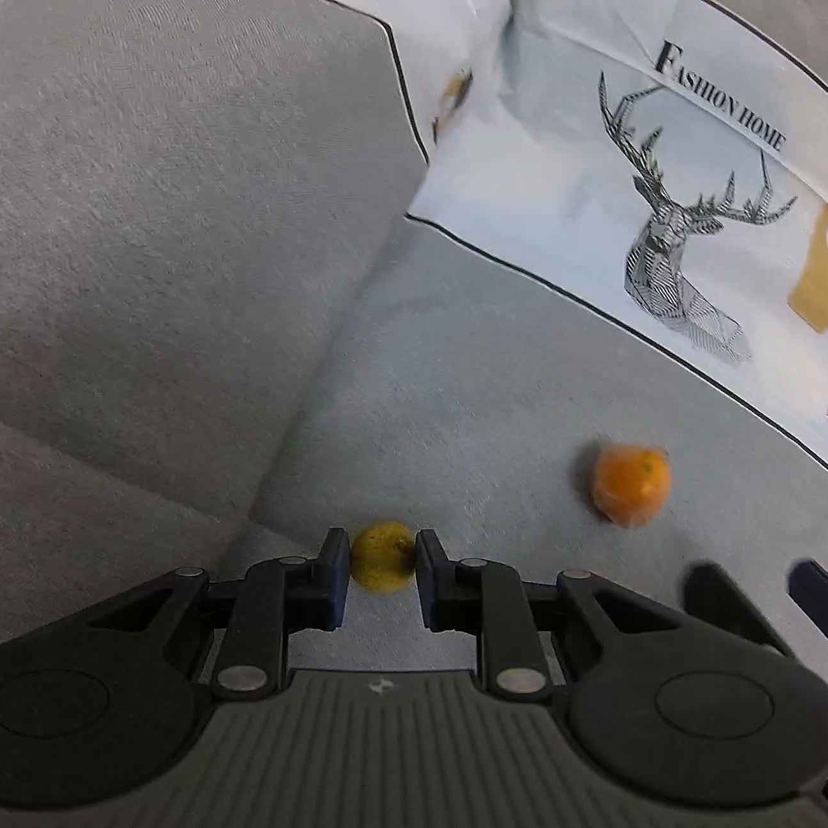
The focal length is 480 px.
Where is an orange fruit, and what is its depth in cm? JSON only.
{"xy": [630, 487], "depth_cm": 19.1}
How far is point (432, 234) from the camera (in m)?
0.28
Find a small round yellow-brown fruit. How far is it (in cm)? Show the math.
Pixel: (383, 556)
Edge pixels: (382, 522), (382, 592)
Size in pixels = 592 - 522 = 70 px
Real size ≈ 2.3 cm
Depth = focal length · real size / size in pixels = 480 · 2.3 / 70 = 15.8 cm
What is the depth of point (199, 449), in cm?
13.9
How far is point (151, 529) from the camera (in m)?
0.13
